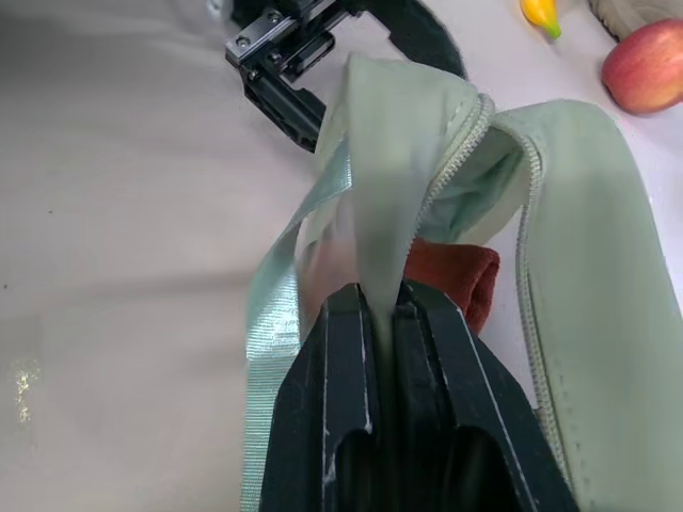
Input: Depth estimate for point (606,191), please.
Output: 4.2 inches
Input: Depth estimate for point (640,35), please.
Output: 15.0 inches
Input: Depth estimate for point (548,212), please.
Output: 4.1 inches
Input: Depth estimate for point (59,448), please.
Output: 6.3 inches
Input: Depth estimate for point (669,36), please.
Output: 14.4 inches
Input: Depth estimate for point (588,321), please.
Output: 3.7 inches
